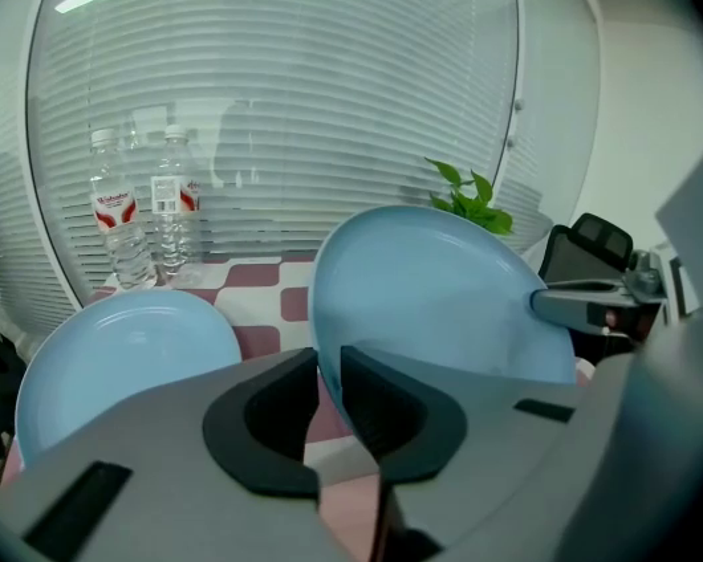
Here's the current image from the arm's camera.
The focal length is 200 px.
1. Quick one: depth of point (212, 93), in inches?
Roughly 6.9 in.
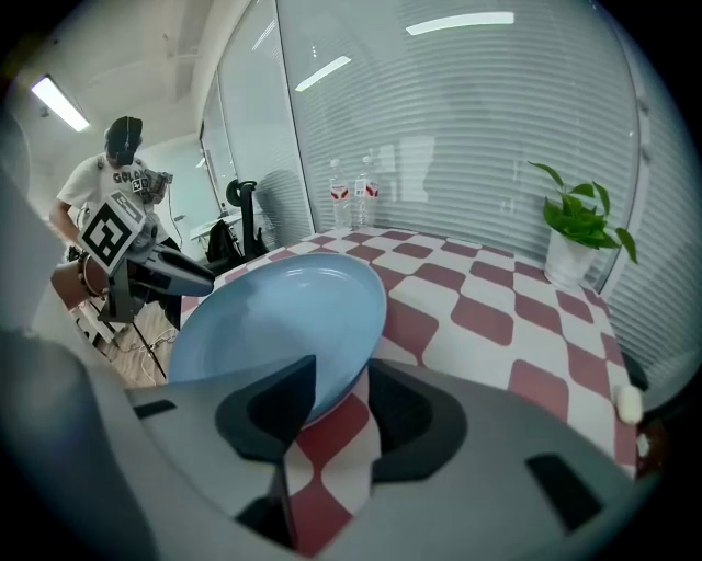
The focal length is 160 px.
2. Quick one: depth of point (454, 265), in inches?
Roughly 11.5 in.
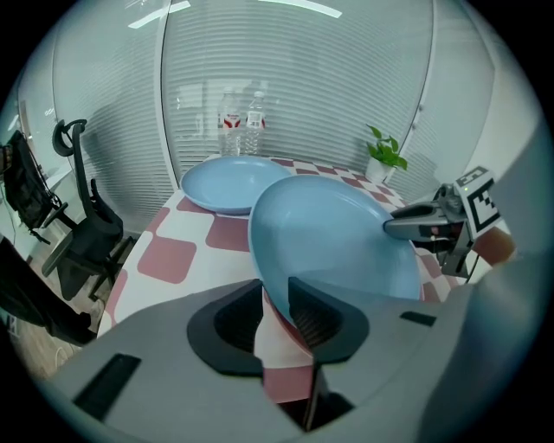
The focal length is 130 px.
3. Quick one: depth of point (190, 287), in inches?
Roughly 5.0 in.
